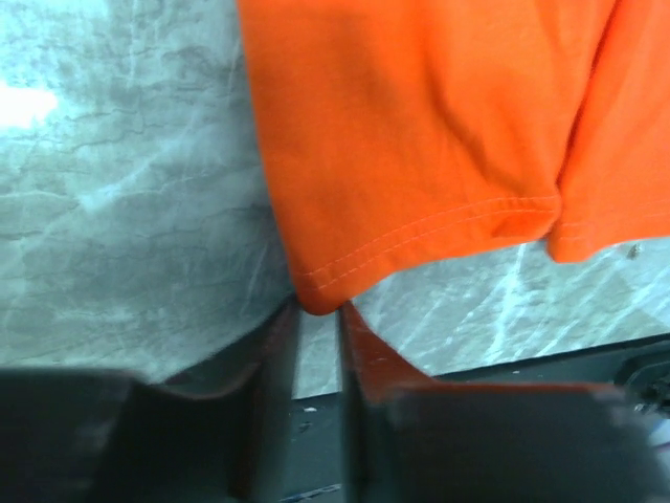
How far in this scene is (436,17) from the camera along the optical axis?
4.26 inches

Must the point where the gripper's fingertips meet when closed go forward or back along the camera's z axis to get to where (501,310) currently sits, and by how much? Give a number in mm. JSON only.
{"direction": "forward", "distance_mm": 57}

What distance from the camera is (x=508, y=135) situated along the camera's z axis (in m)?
0.134

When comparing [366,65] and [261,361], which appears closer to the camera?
[261,361]

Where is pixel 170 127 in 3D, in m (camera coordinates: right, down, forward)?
(-0.042, -0.033, 0.106)

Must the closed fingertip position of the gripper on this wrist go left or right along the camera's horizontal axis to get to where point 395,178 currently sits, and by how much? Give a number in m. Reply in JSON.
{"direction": "right", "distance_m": 0.026}

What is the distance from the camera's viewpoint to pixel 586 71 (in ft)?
0.443

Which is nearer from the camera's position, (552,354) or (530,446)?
(530,446)

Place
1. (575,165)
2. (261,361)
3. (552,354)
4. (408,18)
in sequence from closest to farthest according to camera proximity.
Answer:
(261,361)
(408,18)
(575,165)
(552,354)

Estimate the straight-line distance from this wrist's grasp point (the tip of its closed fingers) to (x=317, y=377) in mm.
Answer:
48

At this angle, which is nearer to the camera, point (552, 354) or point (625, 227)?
point (625, 227)

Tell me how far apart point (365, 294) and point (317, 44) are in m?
0.095

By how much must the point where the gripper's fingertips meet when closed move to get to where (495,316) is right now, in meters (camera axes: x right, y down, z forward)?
(0.088, 0.014, 0.057)

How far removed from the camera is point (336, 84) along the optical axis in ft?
0.353

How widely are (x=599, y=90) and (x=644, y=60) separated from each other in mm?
20

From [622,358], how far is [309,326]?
0.260m

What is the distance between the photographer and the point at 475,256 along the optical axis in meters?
0.177

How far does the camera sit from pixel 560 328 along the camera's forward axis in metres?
0.238

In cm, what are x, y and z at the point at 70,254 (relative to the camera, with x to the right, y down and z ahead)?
(-7.3, 0.0, 11.3)

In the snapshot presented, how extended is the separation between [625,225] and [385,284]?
0.384 ft

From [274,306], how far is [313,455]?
0.102 m

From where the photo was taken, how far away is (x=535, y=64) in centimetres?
12.5

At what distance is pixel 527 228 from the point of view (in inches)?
6.04

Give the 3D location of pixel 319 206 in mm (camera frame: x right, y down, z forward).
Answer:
(-4, -14, 122)

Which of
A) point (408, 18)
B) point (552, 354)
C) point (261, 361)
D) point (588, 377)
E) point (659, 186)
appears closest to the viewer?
point (261, 361)

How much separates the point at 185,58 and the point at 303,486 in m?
0.208

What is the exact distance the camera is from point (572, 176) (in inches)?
6.11
